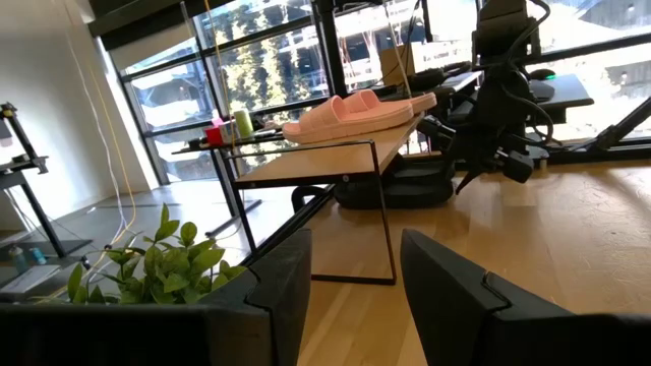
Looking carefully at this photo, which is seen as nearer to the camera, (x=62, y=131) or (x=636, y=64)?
(x=636, y=64)

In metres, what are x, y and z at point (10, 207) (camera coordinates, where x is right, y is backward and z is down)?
(-2.960, -3.035, 0.199)

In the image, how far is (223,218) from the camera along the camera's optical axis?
9.724 ft

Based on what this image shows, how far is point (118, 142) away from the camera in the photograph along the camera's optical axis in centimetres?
393.8

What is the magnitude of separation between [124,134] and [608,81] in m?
4.674

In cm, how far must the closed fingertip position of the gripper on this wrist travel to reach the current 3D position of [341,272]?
35.2

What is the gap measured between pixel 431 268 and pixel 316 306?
0.338m

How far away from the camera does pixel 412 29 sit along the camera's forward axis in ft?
3.701

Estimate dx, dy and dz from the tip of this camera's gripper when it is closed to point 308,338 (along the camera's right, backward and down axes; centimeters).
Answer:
(-3.1, -23.7, 14.1)

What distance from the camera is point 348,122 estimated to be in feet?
1.843

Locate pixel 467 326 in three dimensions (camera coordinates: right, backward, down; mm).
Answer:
(28, -65, 28)

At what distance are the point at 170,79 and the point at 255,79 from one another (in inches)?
43.33

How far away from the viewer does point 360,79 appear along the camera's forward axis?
1.358 meters

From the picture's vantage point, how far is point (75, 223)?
12.024ft

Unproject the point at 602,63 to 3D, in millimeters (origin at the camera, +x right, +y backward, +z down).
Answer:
(1745, -2072, -784)

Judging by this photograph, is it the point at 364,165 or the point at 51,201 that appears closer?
the point at 364,165

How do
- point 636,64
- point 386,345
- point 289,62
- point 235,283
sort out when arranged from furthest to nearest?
point 289,62, point 636,64, point 386,345, point 235,283

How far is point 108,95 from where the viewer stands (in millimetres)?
3843

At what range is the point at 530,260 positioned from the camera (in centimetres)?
38.5

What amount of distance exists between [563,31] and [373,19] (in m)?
1.633

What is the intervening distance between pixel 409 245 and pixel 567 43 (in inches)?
106.82

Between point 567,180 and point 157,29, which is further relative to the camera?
point 157,29

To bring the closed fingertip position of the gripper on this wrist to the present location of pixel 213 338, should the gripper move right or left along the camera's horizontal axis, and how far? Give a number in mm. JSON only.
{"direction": "left", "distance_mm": 23}

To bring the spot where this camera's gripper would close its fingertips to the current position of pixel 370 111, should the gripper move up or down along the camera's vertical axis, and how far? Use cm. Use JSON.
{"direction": "up", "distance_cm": 16.0}

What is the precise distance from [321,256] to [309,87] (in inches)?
113.87

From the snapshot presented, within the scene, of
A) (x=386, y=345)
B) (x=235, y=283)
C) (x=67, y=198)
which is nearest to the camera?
(x=235, y=283)

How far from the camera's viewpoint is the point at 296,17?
3.058 metres
